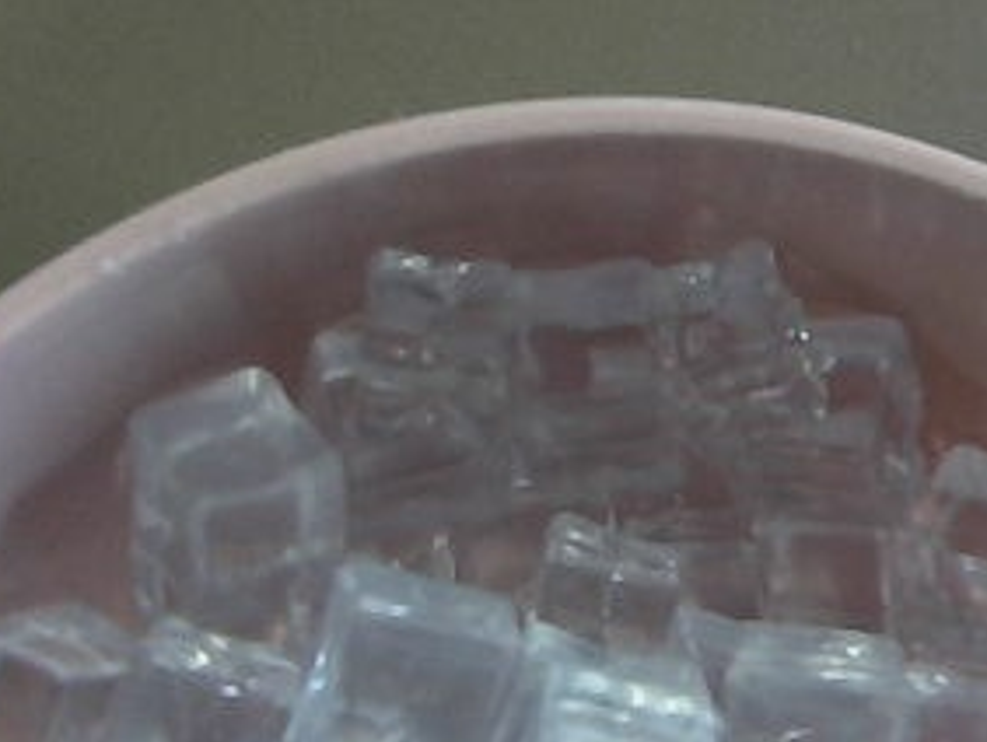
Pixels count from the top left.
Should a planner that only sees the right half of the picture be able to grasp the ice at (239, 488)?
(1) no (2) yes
(1)
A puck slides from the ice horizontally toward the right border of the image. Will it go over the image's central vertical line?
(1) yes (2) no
(1)
